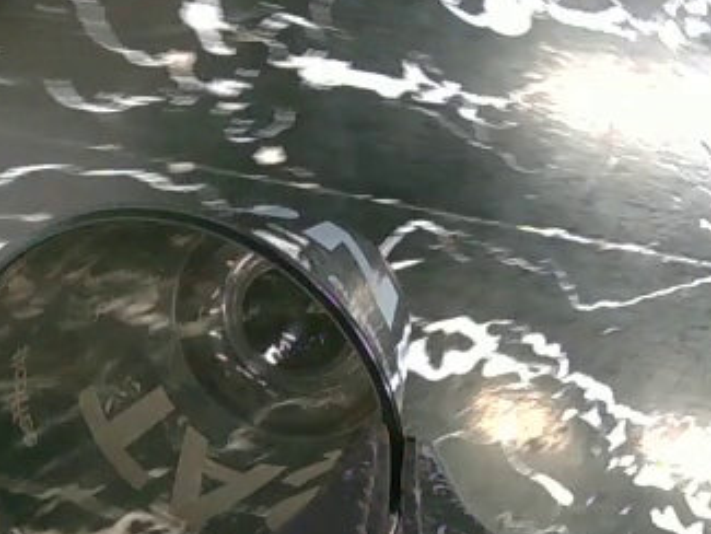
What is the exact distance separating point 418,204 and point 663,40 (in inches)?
4.12

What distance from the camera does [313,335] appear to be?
231 millimetres

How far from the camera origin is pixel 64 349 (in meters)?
0.195

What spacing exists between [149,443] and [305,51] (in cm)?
17.2

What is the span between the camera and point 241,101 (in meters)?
0.332

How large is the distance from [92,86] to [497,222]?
0.538ft

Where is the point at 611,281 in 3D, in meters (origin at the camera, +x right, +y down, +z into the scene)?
(0.096, 0.005, 0.316)

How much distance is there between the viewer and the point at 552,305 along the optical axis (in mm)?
321

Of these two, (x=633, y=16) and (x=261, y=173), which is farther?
(x=261, y=173)

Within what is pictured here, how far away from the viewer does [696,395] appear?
316 mm

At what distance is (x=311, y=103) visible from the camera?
0.328 meters

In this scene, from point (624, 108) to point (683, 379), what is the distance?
0.104 metres

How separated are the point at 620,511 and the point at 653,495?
14mm

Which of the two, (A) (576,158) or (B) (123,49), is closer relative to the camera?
(A) (576,158)

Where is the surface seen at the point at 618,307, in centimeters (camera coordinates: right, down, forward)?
(9.9, 1.5, 31.7)

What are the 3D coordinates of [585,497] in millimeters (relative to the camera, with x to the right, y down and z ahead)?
(92, 92, 330)

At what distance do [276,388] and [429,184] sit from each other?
0.123 meters

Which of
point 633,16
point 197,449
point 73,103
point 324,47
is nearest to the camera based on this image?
point 197,449

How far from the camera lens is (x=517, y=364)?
12.87 inches

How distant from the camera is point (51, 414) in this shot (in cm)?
19.1

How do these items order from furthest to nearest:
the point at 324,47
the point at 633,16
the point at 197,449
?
1. the point at 324,47
2. the point at 633,16
3. the point at 197,449

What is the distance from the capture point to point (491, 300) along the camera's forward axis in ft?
1.068

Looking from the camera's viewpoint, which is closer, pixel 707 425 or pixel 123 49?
pixel 707 425
